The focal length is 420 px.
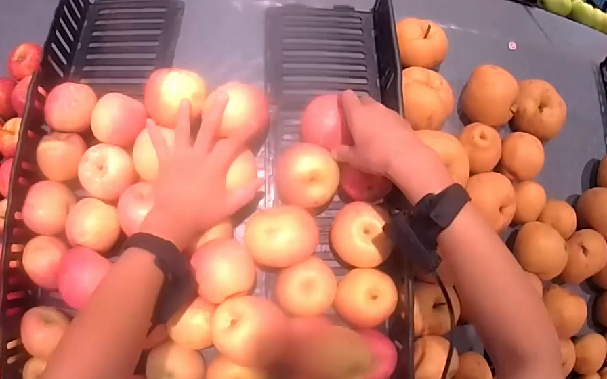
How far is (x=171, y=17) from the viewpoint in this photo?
2.018 ft

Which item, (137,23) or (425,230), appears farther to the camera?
(137,23)

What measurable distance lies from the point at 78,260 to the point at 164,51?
34.6 cm

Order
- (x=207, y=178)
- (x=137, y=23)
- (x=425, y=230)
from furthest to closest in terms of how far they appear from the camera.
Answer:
(x=137, y=23) > (x=207, y=178) > (x=425, y=230)

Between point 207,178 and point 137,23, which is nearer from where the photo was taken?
point 207,178

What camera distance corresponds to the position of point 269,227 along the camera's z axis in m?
0.487

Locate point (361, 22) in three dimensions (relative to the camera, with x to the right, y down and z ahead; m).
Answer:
(0.095, -0.272, 0.635)

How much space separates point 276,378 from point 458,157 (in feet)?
1.240

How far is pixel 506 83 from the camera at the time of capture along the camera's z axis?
551 millimetres

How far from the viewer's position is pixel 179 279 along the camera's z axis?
42.3cm

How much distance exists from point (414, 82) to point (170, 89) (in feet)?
1.077

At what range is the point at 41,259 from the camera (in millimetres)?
463

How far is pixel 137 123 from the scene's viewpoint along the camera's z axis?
0.519 metres

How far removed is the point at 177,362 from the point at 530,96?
25.46 inches

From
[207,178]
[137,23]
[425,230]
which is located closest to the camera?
[425,230]

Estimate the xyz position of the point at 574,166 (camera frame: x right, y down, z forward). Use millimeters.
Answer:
(496, -48, 647)

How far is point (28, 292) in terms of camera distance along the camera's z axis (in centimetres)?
50.8

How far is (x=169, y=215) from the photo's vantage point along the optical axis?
44.2 centimetres

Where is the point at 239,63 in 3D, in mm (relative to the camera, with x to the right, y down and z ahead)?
(-98, -197, 627)

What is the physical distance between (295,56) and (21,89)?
423 mm

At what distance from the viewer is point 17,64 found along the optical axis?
50.8 centimetres

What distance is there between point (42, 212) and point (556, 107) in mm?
766

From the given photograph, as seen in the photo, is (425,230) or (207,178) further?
(207,178)
